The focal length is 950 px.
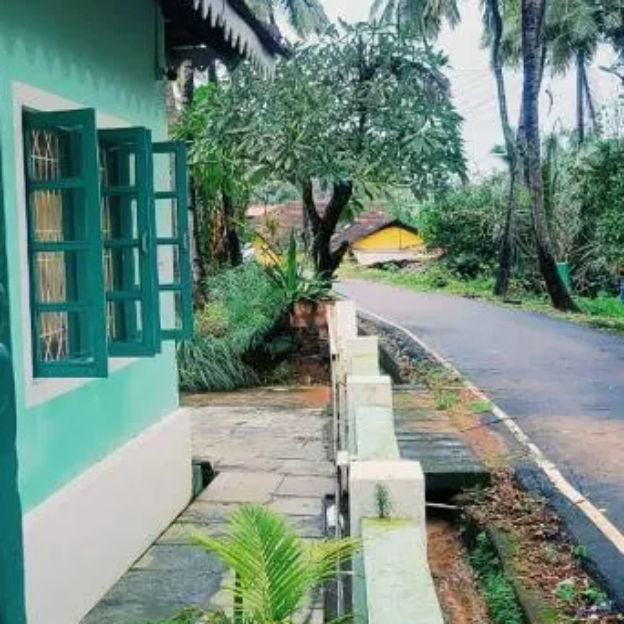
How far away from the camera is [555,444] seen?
923 centimetres

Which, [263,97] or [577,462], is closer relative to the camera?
[577,462]

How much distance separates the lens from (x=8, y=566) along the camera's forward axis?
919mm

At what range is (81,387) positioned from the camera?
17.3ft

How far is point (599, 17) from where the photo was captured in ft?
97.5

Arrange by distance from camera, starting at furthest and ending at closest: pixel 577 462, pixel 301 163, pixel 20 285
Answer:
pixel 301 163 > pixel 577 462 > pixel 20 285

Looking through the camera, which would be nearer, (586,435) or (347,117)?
(586,435)

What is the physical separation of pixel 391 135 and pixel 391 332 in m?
6.16

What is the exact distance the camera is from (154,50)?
22.4 feet

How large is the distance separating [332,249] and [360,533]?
12.3m

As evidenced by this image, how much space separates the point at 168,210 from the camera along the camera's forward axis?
22.9ft

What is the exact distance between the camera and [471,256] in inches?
1336

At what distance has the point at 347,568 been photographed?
16.4ft

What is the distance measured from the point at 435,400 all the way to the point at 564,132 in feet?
109

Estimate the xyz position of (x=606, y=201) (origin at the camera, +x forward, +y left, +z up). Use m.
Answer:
(17.37, -5.25, 1.98)

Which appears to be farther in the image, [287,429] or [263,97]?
[263,97]

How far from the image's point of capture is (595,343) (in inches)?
654

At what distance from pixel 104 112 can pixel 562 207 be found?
25348 mm

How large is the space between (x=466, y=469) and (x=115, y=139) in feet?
12.7

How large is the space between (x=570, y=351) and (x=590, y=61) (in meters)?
24.5

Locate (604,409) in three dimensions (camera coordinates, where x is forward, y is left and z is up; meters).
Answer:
(10.78, -3.22, -1.08)

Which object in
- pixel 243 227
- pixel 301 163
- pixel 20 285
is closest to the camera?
pixel 20 285

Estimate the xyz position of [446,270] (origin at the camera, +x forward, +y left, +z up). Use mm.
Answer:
(35067, -4872, 1511)
